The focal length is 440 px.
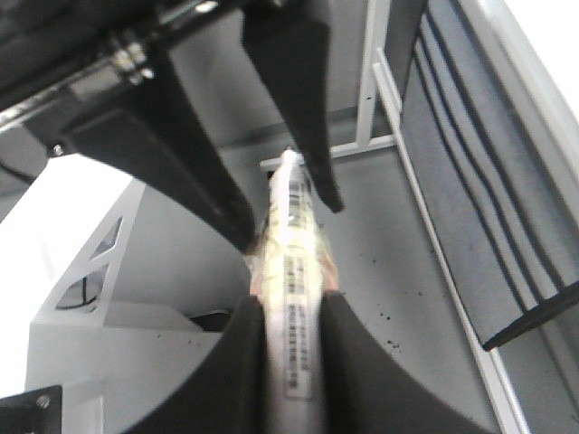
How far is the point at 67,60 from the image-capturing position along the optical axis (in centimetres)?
10.6

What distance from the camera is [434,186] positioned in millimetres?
647

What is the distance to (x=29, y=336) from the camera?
0.461 m

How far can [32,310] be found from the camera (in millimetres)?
466

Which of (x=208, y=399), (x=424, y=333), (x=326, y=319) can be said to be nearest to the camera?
(x=208, y=399)

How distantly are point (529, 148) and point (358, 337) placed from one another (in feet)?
1.251

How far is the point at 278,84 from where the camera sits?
4.42 inches

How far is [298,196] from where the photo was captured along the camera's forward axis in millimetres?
139

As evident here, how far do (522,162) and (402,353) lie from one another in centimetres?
71.1

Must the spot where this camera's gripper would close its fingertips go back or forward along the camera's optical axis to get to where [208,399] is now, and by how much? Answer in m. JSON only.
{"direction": "back", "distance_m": 0.046}

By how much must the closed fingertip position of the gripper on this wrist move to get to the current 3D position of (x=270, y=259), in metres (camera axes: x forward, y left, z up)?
(0.002, 0.007, 0.018)

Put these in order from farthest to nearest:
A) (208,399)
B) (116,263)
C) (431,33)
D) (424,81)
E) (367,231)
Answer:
(367,231)
(424,81)
(431,33)
(116,263)
(208,399)

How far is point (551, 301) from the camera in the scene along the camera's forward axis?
409 millimetres

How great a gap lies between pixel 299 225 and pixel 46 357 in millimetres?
458

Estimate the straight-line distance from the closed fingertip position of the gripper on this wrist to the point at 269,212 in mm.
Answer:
39

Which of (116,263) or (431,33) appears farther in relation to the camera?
(431,33)

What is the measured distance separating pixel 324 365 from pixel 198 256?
1.136 meters

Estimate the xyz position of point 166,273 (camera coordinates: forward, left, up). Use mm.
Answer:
(1187, 340, -177)

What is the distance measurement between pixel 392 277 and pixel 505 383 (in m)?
0.528

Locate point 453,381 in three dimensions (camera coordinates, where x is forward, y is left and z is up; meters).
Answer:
(0.981, -0.353, -0.382)

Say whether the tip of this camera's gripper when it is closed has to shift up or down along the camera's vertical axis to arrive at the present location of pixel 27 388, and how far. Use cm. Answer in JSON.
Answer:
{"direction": "down", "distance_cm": 14.5}

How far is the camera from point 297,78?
11.2cm

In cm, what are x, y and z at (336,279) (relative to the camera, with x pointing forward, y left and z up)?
(12.5, -1.2, -2.0)

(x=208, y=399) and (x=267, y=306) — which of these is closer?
(x=208, y=399)

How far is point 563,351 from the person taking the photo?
976 mm

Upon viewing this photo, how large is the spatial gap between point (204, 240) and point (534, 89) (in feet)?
3.293

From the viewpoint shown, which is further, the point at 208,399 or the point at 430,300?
the point at 430,300
